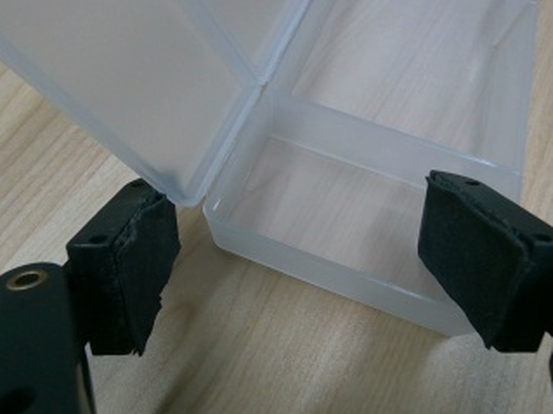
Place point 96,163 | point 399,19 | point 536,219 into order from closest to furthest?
1. point 536,219
2. point 96,163
3. point 399,19

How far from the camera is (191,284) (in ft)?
0.327

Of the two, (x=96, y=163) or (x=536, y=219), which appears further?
(x=96, y=163)

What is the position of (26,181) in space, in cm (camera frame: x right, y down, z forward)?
(-7.4, -0.8, 11.1)

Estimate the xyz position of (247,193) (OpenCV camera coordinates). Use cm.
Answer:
(-0.9, -0.4, 11.3)

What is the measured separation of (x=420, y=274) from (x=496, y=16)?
0.125 metres

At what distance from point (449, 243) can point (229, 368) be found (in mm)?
59

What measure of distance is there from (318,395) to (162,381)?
37 mm

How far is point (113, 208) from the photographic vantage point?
0.245ft

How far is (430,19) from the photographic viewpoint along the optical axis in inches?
6.10

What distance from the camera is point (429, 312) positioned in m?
0.094

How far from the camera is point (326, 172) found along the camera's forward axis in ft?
0.388

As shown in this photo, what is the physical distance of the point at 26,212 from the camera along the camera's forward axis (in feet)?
0.348

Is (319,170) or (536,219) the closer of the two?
(536,219)

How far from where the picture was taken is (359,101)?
5.22 inches

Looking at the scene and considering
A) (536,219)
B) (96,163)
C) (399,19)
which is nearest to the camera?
(536,219)

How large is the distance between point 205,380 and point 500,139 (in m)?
0.120

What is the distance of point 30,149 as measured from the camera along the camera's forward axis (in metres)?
0.116

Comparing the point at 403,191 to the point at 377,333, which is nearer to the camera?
the point at 377,333

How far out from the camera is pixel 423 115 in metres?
0.131

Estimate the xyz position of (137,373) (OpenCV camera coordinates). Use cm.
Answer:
(-3.3, 4.0, 8.9)

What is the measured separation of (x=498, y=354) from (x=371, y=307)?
0.034 m

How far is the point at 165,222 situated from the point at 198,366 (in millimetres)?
36
